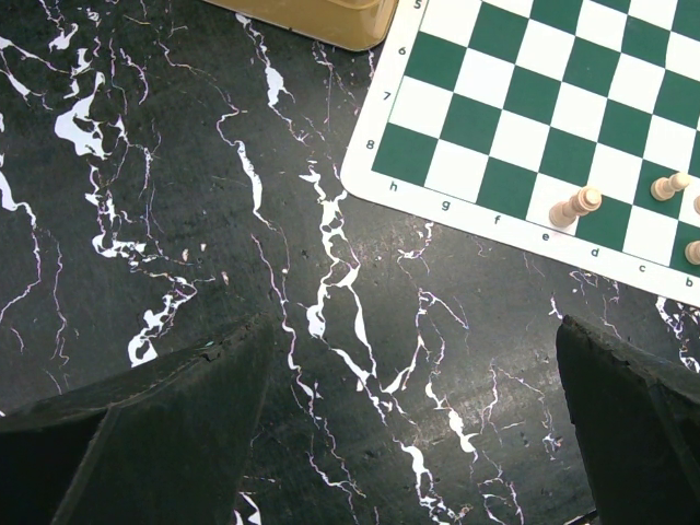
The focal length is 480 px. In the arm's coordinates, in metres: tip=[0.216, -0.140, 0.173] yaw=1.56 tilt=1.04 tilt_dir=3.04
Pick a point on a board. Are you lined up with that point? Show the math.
Board: at (540, 97)
Spot straight below the gripper: (381, 332)
Gap right in the picture ≈ 0.113 m
Gap up in the picture ≈ 0.168 m
Picture right, in the arm's axes = (cos(yaw), sin(yaw)) = (cos(1.56), sin(1.56)) = (0.011, 1.000)
Picture up, in the arm's axes = (-sin(yaw), cos(yaw)) = (-1.000, 0.011)
Move = gap right × picture right + gap up × picture up = 0.113 × (0.011, 1.000) + 0.168 × (-1.000, 0.011) = (-0.167, 0.115) m
Goal = tip + move = (0.216, -0.140) + (-0.167, 0.115) = (0.049, -0.025) m
Distance to move = √((-0.167)² + 0.115²) = 0.203 m
Lined up (within 0.02 m)? 0.203 ≥ 0.02, so no
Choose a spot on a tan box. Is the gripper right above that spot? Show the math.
Tan box: at (347, 22)
Spot straight below the gripper: (381, 332)
Gap right in the picture ≈ -0.026 m
Gap up in the picture ≈ 0.194 m
Picture right, in the arm's axes = (cos(yaw), sin(yaw)) = (cos(1.56), sin(1.56)) = (0.011, 1.000)
Picture up, in the arm's axes = (-sin(yaw), cos(yaw)) = (-1.000, 0.011)
Move = gap right × picture right + gap up × picture up = -0.026 × (0.011, 1.000) + 0.194 × (-1.000, 0.011) = (-0.194, -0.024) m
Goal = tip + move = (0.216, -0.140) + (-0.194, -0.024) = (0.022, -0.164) m
Distance to move = √((-0.194)² + (-0.024)²) = 0.195 m
Lined up (within 0.02 m)? 0.195 ≥ 0.02, so no
